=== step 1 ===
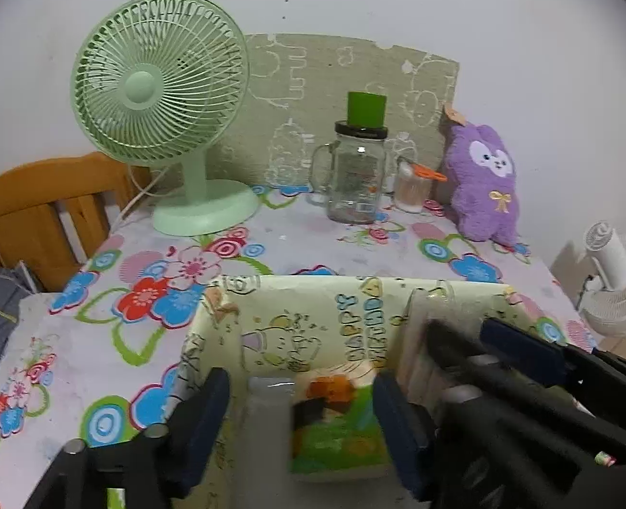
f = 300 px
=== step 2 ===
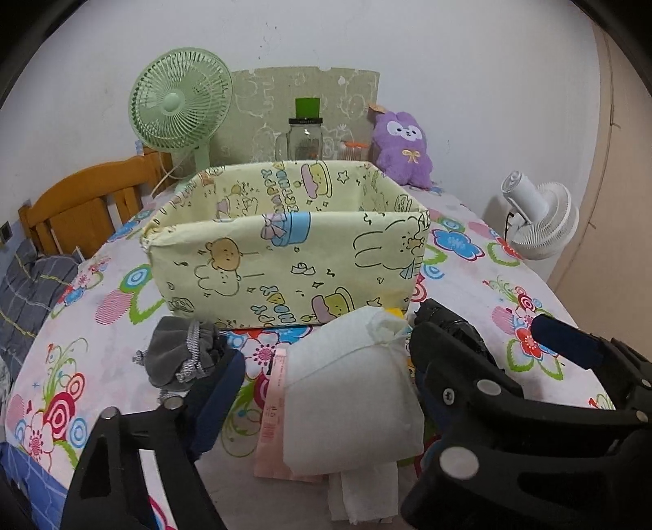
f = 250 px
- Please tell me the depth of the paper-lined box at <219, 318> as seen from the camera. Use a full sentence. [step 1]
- From the lens, the paper-lined box at <219, 318> is about 5.7 inches away.
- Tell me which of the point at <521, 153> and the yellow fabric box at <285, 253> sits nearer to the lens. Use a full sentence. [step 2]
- Out of the point at <521, 153> and the yellow fabric box at <285, 253>, closest to the camera is the yellow fabric box at <285, 253>.
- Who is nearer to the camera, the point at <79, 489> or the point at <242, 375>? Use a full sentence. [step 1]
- Between the point at <242, 375> and the point at <79, 489>, the nearer to the camera turns out to be the point at <79, 489>.
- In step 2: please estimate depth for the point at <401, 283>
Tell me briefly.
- The depth of the point at <401, 283> is 7.2 inches.
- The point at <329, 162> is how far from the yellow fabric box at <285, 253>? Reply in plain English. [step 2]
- Straight-line distance, the yellow fabric box at <285, 253> to the point at <329, 162>: 6.3 inches.
